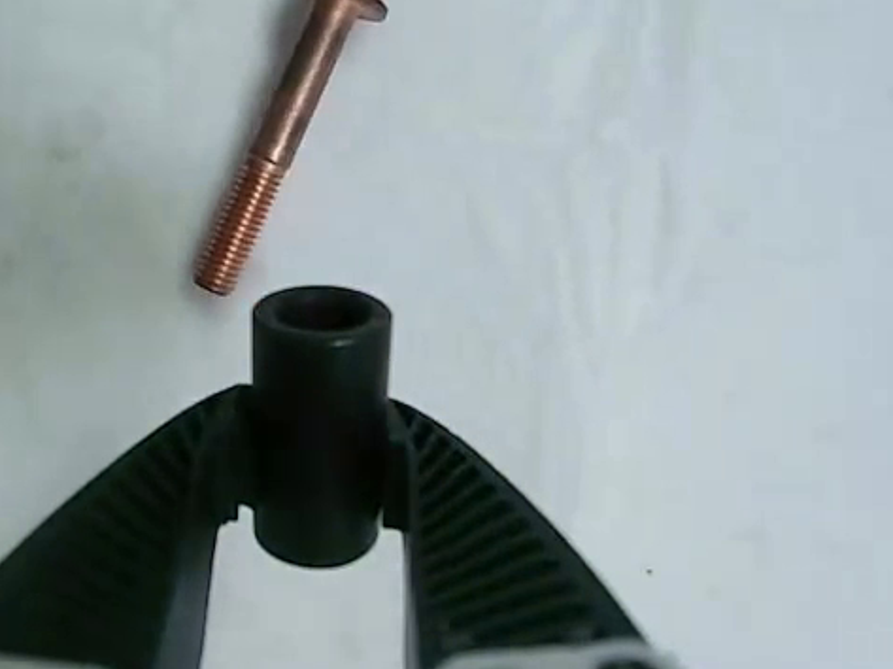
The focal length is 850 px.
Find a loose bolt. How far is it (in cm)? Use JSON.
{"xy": [293, 131], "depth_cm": 17.7}
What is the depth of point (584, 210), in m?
0.19
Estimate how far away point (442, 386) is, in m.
0.19
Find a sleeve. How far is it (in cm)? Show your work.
Position in the image: (320, 384)
Opposite edges: (315, 568), (325, 286)
Span in pixels = √((325 − 315)² + (568 − 286)²) = 282 px
Real span ≈ 4.2 cm
Depth = focal length × real span / span in pixels = 850 × 4.2 / 282 = 12.7 cm
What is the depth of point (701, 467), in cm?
18.9
